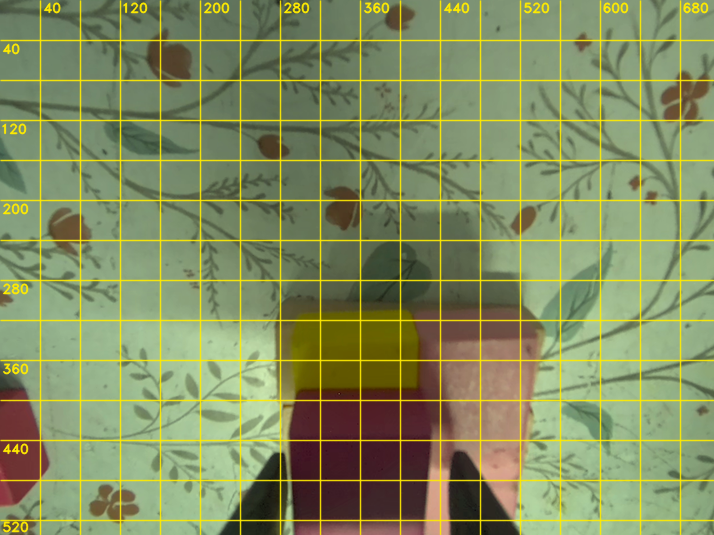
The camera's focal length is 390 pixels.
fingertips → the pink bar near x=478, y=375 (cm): 3.6
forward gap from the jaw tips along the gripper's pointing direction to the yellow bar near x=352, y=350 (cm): 1.1
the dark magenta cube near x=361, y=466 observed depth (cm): 8.3
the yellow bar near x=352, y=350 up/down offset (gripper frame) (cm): up by 2.8
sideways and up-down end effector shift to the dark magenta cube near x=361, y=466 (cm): left by 0.1; up by 1.3
